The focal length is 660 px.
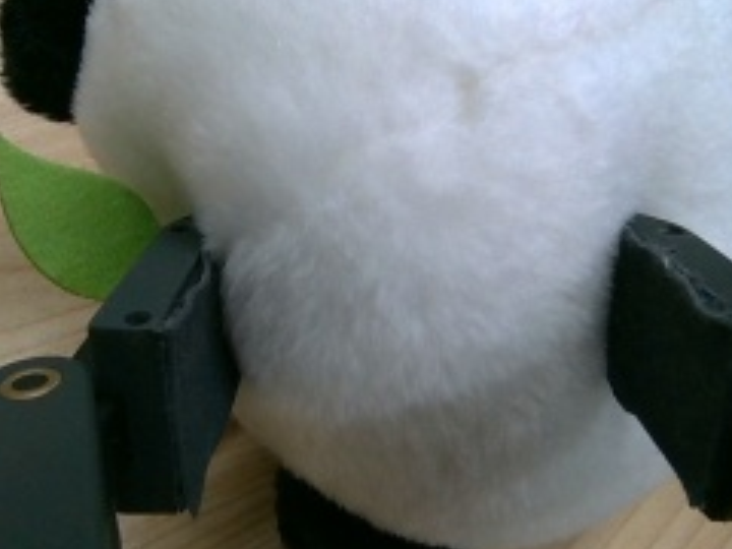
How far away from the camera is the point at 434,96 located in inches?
3.66

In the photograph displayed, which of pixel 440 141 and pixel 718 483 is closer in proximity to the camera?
pixel 718 483

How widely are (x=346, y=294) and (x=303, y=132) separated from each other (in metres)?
0.024

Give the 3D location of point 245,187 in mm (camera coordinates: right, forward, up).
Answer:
(-18, 98, 13)

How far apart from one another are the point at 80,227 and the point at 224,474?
5.9 centimetres

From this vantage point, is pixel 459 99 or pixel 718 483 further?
pixel 459 99

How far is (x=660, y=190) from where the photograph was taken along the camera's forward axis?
0.094 metres

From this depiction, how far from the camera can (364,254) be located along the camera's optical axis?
0.096 meters

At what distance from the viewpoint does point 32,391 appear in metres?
0.067

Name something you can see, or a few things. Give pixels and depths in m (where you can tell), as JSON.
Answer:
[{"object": "black ear", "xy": [47, 47]}, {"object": "green felt leaf", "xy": [71, 211], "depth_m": 0.117}]

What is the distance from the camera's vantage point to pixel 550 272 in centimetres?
9.5

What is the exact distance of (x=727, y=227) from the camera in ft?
0.351

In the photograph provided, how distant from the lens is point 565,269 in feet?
0.290

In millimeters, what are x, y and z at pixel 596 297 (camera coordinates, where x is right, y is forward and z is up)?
(31, 91, -3)

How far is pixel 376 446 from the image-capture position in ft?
0.347

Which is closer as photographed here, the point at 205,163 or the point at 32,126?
the point at 205,163

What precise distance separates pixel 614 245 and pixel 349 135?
0.130ft
